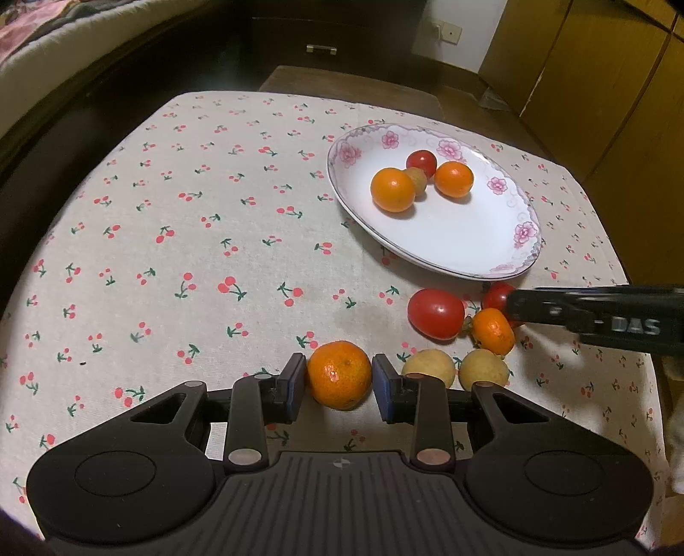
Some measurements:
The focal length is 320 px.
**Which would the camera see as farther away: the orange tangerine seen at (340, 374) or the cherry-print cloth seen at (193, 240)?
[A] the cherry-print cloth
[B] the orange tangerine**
[A]

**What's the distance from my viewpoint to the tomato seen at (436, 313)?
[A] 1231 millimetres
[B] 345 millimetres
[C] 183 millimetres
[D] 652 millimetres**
[C]

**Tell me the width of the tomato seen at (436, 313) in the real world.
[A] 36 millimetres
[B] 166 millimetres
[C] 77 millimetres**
[A]

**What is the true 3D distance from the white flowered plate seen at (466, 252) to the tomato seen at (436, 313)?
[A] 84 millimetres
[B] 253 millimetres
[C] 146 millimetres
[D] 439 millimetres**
[A]

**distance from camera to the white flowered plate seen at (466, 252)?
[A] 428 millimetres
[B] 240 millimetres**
[B]

